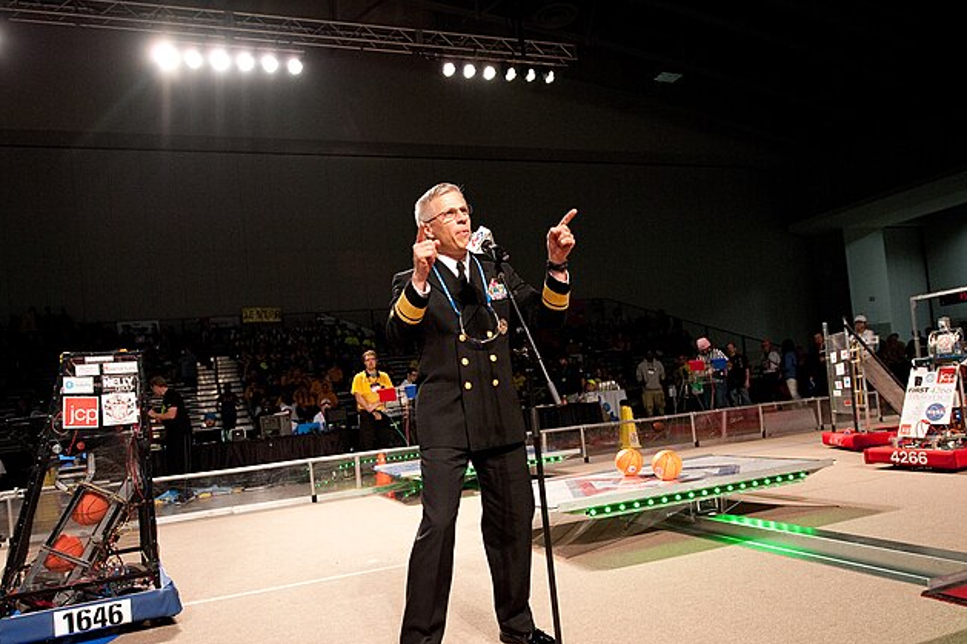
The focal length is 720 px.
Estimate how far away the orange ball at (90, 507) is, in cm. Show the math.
Opposite edges: (99, 493), (80, 525)
Actual size ≈ 19.2 cm
Size in pixels = sqrt((99 - 80)^2 + (525 - 493)^2) = 37 px
Distance from the camera = focal length * actual size / size in pixels = 720 * 19.2 / 37 = 373.6 cm
